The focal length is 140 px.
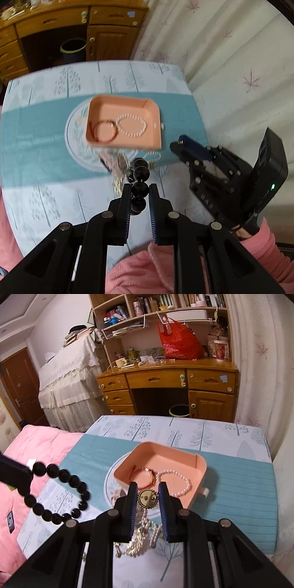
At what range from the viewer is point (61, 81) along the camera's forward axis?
0.331 meters

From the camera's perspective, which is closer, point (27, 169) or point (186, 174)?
point (27, 169)

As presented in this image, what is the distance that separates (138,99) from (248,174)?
30.1 centimetres

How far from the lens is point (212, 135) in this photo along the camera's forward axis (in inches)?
18.01

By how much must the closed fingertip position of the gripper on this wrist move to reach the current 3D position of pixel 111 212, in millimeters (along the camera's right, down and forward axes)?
(-12, -1, -53)

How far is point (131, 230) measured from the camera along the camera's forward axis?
12.14 inches

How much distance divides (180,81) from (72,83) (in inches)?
15.00

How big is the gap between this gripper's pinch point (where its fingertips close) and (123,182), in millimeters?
211

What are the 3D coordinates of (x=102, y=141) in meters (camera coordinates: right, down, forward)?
(-0.109, -0.014, 0.333)

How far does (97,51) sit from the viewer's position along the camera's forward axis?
821mm

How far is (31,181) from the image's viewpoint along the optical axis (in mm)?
250

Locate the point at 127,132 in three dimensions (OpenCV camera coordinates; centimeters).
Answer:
(-5.2, -3.8, 36.1)

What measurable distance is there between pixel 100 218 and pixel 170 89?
467mm

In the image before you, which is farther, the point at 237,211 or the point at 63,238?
the point at 237,211

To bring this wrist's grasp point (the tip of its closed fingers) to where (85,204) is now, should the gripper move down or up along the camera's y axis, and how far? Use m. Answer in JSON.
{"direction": "down", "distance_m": 0.095}

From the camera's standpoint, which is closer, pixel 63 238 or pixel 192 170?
pixel 63 238

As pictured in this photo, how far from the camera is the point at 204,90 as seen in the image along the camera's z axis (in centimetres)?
43.0

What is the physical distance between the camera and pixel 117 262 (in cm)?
27.2

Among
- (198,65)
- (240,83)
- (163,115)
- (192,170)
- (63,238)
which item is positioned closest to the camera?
(63,238)

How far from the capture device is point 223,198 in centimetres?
14.0

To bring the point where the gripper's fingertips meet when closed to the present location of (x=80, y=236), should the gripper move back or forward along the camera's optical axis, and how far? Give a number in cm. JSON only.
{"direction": "back", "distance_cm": 7.1}

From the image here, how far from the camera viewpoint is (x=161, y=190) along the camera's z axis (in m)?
0.360

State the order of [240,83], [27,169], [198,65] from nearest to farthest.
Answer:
[27,169] → [240,83] → [198,65]

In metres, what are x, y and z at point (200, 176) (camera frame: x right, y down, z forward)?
(0.068, 0.037, 0.163)

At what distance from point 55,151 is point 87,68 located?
0.277 m

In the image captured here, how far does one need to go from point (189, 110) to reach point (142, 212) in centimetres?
36.2

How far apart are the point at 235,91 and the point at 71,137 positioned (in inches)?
18.13
